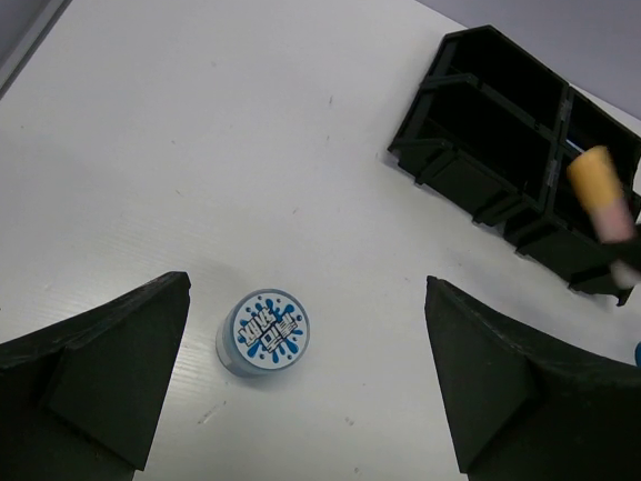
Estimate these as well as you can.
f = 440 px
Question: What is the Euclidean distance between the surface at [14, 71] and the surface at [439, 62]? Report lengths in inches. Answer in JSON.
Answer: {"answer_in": 19.0}

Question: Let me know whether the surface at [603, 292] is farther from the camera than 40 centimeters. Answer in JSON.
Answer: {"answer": true}

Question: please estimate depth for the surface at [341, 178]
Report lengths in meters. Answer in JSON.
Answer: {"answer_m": 0.495}

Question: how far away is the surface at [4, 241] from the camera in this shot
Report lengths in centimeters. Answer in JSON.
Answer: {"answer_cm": 35.3}

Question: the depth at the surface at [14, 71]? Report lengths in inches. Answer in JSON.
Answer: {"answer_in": 16.1}

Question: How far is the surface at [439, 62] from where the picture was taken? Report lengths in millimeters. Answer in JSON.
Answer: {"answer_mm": 574}

